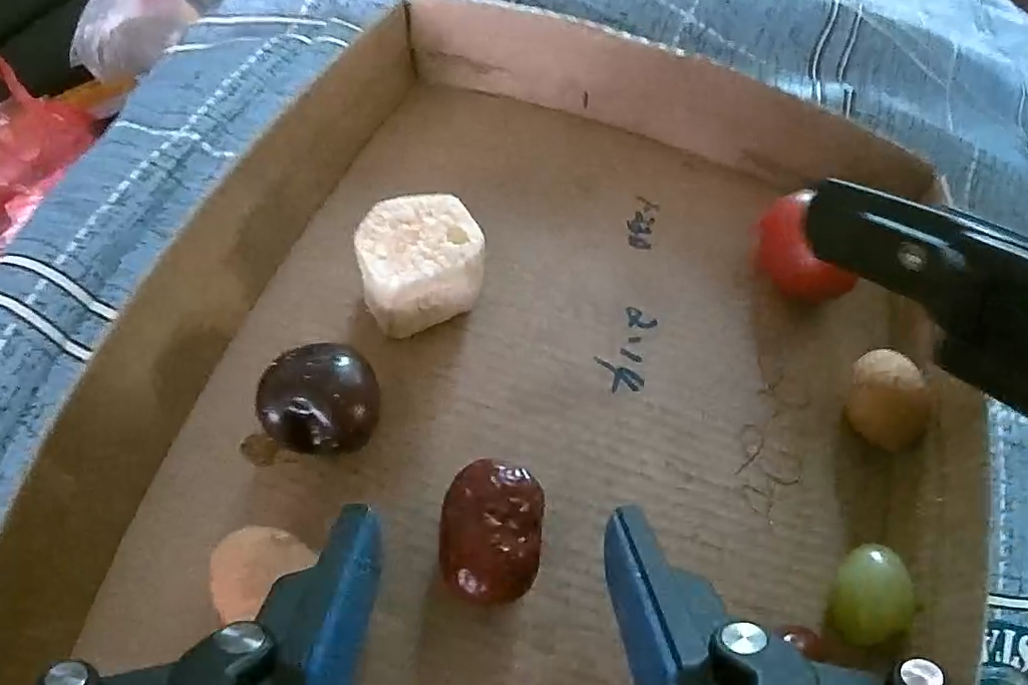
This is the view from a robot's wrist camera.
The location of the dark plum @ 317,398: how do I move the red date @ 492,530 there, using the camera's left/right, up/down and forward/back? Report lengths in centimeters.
left by 3.7 cm, up by 2.6 cm and forward by 0.8 cm
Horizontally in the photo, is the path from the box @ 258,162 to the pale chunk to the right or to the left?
right
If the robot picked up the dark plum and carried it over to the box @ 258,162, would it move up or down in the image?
up
